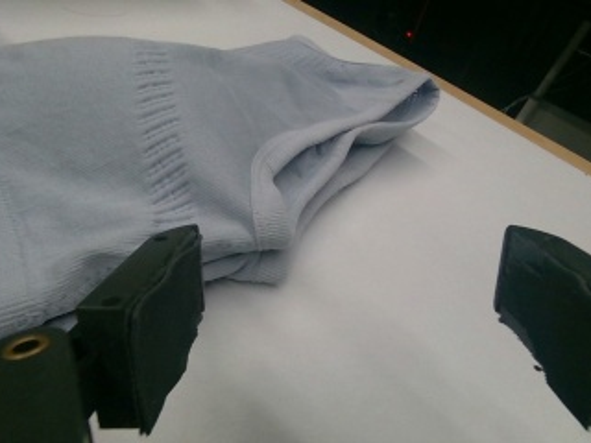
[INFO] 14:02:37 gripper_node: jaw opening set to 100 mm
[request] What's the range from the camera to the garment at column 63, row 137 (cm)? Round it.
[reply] 15 centimetres
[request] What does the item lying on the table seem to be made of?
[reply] It seems to be made of soft knitted fabric.
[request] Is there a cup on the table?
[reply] No, there isn't.
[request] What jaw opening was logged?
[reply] 100 mm
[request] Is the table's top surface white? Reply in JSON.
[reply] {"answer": "yes"}
